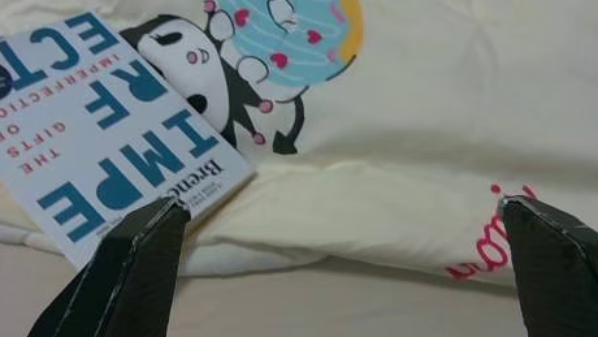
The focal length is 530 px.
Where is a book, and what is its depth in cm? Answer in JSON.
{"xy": [89, 138], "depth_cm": 36.9}
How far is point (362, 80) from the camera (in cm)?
38.4
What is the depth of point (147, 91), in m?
0.403
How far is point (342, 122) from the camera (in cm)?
37.6
